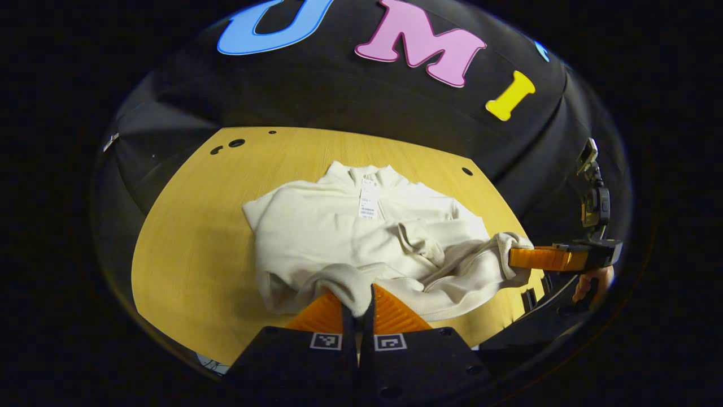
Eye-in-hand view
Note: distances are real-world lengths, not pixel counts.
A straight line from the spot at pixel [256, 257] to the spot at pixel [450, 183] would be 21 in long.
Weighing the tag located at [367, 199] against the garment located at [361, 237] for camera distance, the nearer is the garment.
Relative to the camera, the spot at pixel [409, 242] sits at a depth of 11 in.
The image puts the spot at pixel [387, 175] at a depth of 16 in.
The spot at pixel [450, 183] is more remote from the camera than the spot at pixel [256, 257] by 12 in.
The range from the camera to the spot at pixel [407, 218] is 14 in.
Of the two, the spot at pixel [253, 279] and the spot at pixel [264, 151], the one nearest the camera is the spot at pixel [253, 279].
